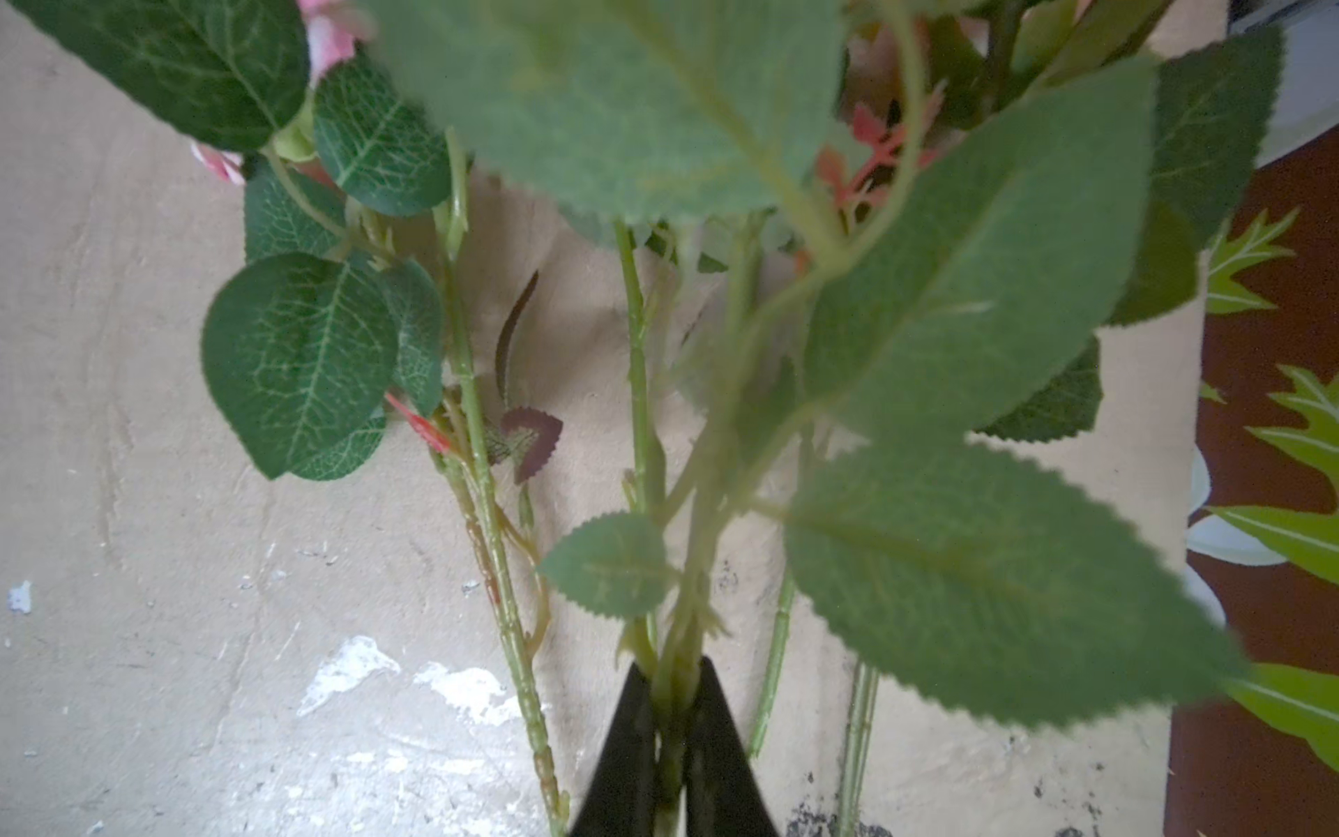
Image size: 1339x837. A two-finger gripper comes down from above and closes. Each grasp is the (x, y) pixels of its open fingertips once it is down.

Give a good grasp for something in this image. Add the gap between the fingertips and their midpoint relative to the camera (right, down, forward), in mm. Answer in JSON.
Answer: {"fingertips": [[474, 522], [600, 356]], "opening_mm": 61, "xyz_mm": [-40, 6, 145]}

